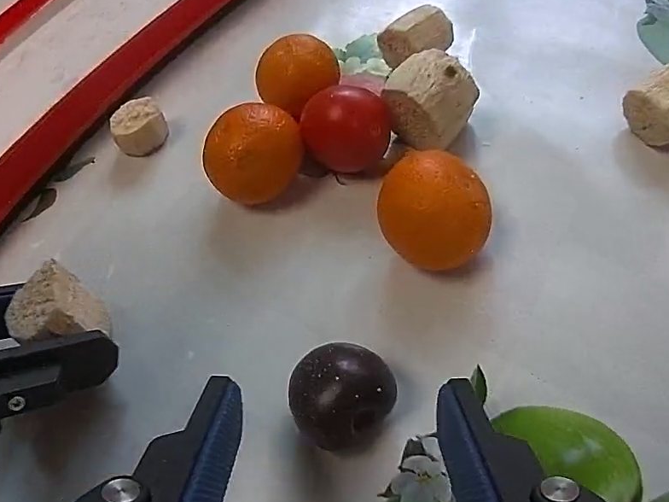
the dark purple round fruit located at <344, 389> depth estimate: 126 mm
the tomato located at <344, 123> depth estimate: 174 mm
the tomato located at <344, 123> physical width: 32 mm
the dark purple round fruit located at <344, 389> - width: 27 mm
direct distance the dark purple round fruit located at <344, 389>–the tomato located at <344, 123>: 91 mm
